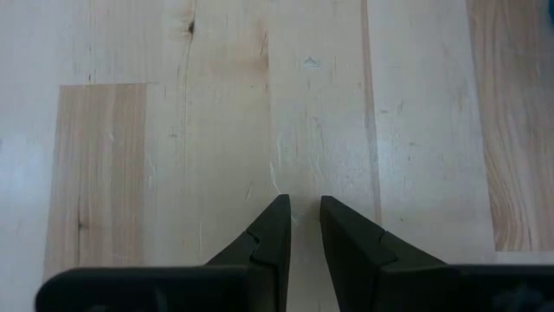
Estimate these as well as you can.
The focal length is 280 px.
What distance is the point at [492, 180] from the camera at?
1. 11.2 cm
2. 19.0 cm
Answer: 1.
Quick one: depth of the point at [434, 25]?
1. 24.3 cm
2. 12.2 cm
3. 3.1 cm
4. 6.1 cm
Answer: 2.
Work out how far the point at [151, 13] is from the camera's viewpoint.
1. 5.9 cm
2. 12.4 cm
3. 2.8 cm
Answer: 2.
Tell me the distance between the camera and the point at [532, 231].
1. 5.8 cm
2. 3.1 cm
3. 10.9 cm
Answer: 3.
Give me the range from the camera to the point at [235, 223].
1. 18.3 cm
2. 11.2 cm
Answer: 2.
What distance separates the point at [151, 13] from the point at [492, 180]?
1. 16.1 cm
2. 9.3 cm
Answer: 1.
